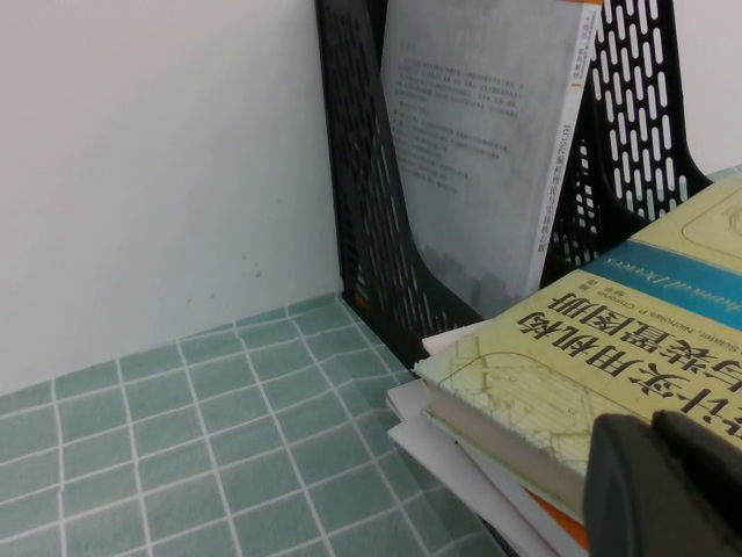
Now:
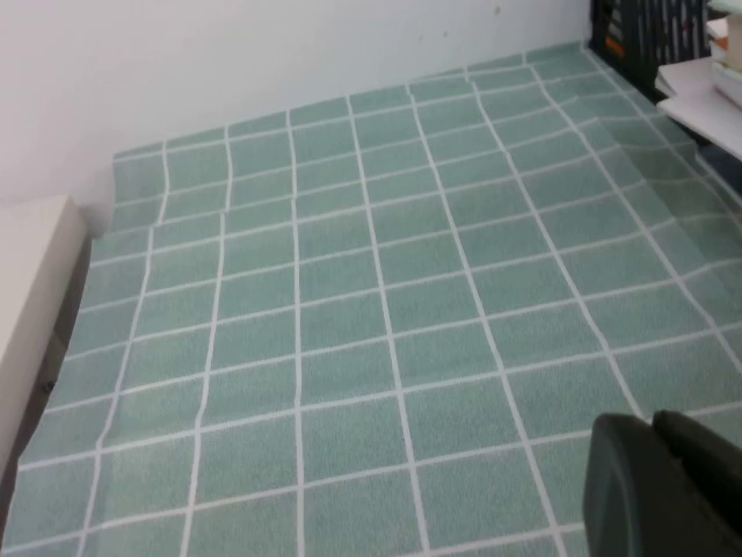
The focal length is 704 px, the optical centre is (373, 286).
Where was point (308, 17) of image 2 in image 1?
[73, 295]
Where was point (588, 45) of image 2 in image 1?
[341, 297]
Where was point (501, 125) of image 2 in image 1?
[270, 386]
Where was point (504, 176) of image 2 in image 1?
[275, 447]
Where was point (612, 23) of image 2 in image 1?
[358, 284]
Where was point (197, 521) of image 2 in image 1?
out of view
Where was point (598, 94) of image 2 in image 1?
[353, 350]
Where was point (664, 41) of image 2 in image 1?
[400, 313]
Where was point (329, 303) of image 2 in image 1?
out of view
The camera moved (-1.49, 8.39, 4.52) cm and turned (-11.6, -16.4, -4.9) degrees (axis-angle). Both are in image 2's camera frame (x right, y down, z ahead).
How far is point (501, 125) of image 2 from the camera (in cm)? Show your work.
Match in image 1: (270, 386)
Lens distortion: small
With the camera's turn undone = (270, 386) rotated by (11.6, 16.4, 4.9) degrees = (471, 241)
Shift in y = 241 - 125 = 116 px
Pixels from centre = 241 - 286 = -45 px
Depth = (focal length * move down - pixels from centre * move ahead) / shift = (704 * 8.39 - (-45) * 4.52) / 116 = (5906.56 - (-203.4)) / 116 = 6109.96 / 116 = 52.7 cm
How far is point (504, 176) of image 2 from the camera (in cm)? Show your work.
Match in image 1: (275, 447)
Lens distortion: small
With the camera's turn undone = (275, 447) rotated by (11.6, 16.4, 4.9) degrees = (471, 301)
Shift in y = 301 - 176 = 125 px
Pixels from centre = 301 - 286 = 15 px
Depth = (focal length * move down - pixels from centre * move ahead) / shift = (704 * 8.39 - 15 * 4.52) / 125 = (5906.56 - 67.8) / 125 = 5838.76 / 125 = 46.7 cm
